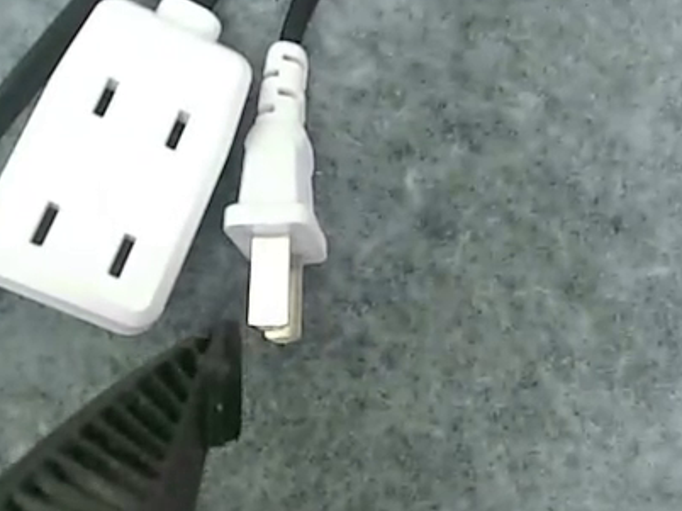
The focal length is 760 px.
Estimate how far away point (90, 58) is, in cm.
12.0
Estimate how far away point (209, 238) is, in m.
0.14
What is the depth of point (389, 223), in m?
0.15
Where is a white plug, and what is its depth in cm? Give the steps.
Location: (270, 224)
Opposite edges: (260, 91), (286, 342)
Apparent size = sqrt((286 - 260)**2 + (342 - 91)**2) = 252 px
Physical size ~ 4.4 cm
Distance = focal length * physical size / apparent size = 760 * 4.4 / 252 = 13.3 cm
